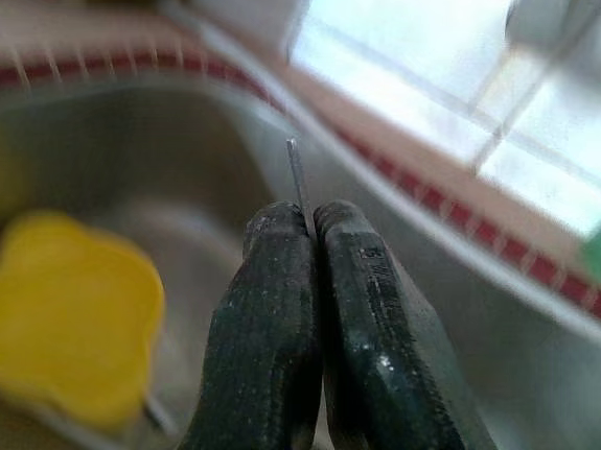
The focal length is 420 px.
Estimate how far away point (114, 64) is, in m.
0.27
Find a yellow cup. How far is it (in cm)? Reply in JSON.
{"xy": [62, 311], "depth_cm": 23.8}
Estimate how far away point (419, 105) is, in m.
0.34
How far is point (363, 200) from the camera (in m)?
0.29
